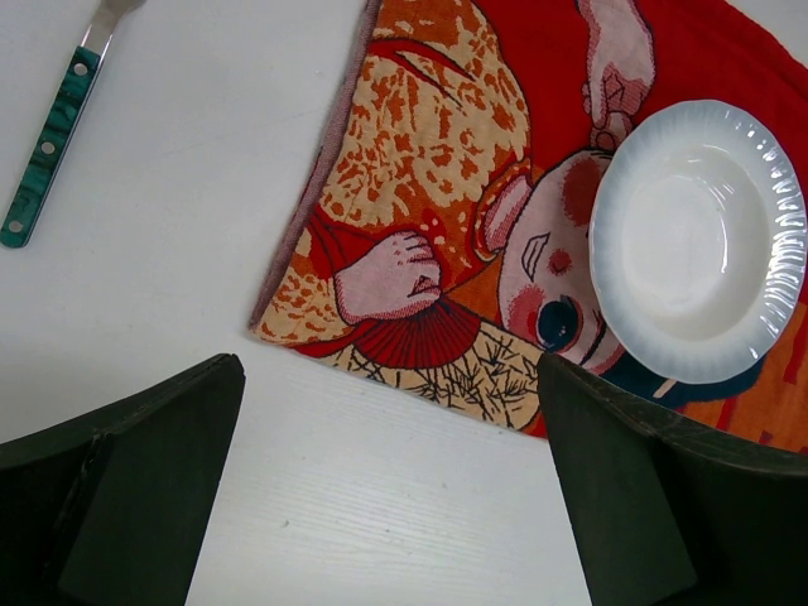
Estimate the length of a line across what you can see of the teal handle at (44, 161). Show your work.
True size ≈ 11.6 cm
Edges: (9, 247), (90, 51)
Size in pixels = sqrt((90 - 9)^2 + (247 - 51)^2) = 212 px
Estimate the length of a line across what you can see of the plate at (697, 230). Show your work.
True size ≈ 20.4 cm
Edges: (698, 101), (698, 383)
Size in pixels = 383 - 101 = 282 px
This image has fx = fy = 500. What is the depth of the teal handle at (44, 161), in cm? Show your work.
Distance = focal length * true size / size in pixels = 500 * 11.6 / 212 = 27.4 cm
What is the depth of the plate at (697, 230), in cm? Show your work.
Distance = focal length * true size / size in pixels = 500 * 20.4 / 282 = 36.2 cm
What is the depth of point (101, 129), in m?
0.277
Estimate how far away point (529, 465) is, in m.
0.378
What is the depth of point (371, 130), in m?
0.313
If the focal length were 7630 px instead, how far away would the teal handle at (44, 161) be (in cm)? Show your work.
Distance = focal length * true size / size in pixels = 7630 * 11.6 / 212 = 417.5 cm
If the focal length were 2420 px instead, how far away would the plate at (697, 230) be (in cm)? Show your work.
Distance = focal length * true size / size in pixels = 2420 * 20.4 / 282 = 175.1 cm
